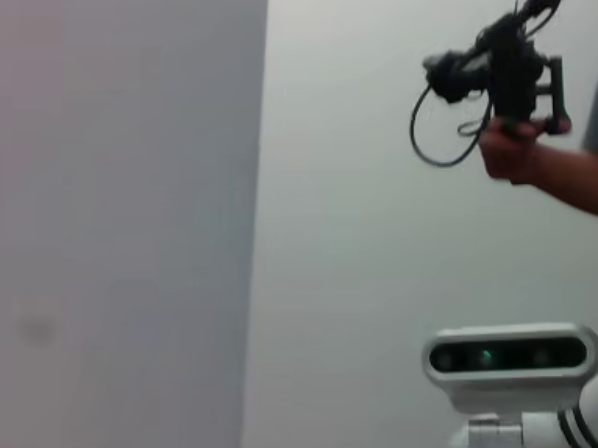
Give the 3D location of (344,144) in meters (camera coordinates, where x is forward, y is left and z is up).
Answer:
(2.306, -0.110, 0.194)

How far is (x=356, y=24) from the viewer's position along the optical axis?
7.484ft

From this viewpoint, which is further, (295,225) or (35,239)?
(295,225)

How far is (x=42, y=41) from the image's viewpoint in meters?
0.917

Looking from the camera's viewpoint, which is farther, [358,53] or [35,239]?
[358,53]

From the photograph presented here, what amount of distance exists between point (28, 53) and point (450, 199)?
1569 millimetres

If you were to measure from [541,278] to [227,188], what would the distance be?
1.592 m

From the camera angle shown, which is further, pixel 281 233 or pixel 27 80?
pixel 281 233

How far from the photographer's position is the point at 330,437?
2362 millimetres

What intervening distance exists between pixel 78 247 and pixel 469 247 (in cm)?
159.0

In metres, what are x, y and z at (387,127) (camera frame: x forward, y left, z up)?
(2.312, -0.217, 0.237)

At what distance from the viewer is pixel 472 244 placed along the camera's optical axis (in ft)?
7.750

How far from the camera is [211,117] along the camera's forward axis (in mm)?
964

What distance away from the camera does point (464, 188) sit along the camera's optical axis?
2348 millimetres

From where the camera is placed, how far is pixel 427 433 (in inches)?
94.00

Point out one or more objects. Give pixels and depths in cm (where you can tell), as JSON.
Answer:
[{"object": "black handheld rig", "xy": [503, 80]}, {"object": "blank grey wall", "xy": [66, 158], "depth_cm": 91.0}]

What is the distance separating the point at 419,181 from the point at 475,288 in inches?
12.05

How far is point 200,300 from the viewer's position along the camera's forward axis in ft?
3.067
